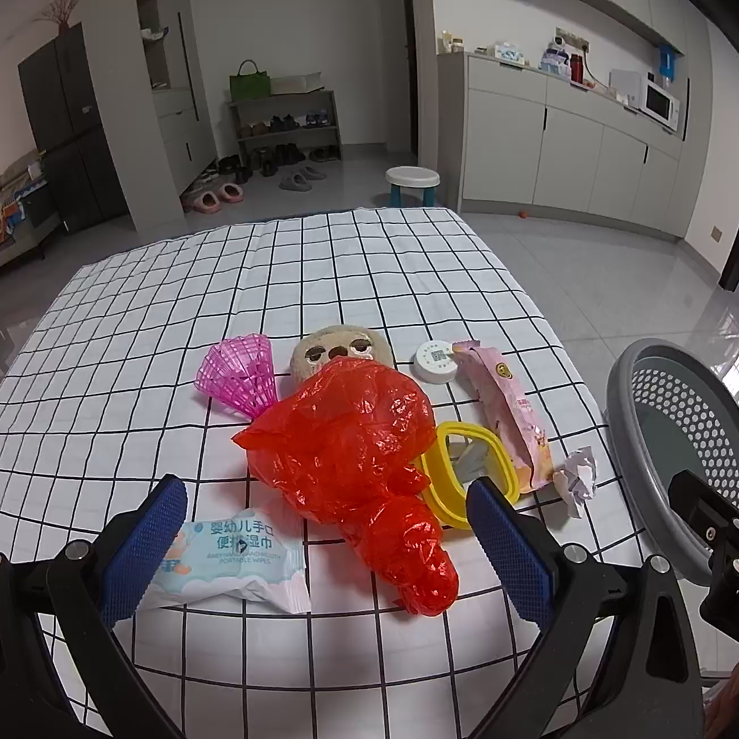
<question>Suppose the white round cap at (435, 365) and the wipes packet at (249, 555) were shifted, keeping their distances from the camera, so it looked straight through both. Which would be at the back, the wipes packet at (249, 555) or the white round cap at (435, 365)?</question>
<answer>The white round cap.</answer>
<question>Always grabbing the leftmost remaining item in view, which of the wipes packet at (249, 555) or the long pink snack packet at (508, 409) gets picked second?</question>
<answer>The long pink snack packet.</answer>
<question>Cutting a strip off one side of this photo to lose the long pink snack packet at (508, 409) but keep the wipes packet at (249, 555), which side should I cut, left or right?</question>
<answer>Right.</answer>
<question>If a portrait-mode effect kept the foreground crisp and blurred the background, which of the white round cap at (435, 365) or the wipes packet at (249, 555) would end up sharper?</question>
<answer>The wipes packet.</answer>
